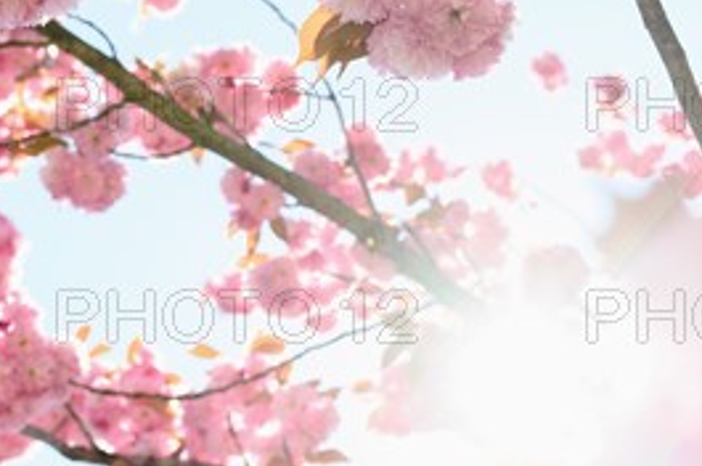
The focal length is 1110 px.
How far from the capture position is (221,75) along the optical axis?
4.77 m

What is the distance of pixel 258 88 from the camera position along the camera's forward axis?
473 centimetres

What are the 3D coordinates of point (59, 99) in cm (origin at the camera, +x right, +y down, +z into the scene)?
(-118, -54, 446)

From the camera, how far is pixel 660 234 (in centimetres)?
59

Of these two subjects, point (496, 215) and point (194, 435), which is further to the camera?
point (496, 215)

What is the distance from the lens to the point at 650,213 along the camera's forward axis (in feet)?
2.52

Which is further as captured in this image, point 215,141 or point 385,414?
point 385,414

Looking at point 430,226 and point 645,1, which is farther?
point 430,226

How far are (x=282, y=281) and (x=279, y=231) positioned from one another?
0.77m

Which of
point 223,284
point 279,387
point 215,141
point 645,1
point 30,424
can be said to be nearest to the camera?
point 645,1

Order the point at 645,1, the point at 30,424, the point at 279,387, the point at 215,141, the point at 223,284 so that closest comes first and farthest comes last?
the point at 645,1
the point at 215,141
the point at 30,424
the point at 279,387
the point at 223,284

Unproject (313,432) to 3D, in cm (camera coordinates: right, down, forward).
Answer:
(-15, 79, 447)

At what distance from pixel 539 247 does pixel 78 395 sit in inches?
81.4

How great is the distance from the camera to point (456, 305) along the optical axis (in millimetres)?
2389

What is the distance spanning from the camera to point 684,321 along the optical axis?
0.56 meters

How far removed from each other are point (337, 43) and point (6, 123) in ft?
10.6

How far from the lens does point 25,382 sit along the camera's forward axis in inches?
148

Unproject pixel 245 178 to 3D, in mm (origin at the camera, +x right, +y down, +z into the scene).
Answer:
(-435, -224, 4537)

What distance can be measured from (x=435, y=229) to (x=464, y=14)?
2.72m

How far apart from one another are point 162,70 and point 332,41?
89.5 inches

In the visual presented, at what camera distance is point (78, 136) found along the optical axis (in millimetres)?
4209

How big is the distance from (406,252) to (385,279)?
246 cm

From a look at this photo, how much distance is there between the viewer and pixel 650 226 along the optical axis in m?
0.76
